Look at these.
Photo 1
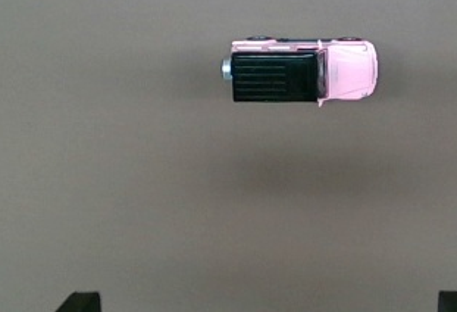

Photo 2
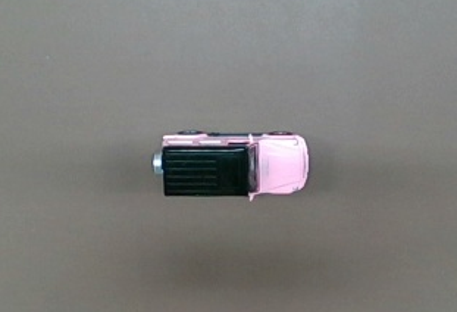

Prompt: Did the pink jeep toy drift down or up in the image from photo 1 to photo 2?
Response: Down

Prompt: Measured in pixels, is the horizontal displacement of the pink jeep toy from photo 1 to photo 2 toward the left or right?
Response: Left

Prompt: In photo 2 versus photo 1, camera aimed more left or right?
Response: Right

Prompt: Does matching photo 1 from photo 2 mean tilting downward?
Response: Yes

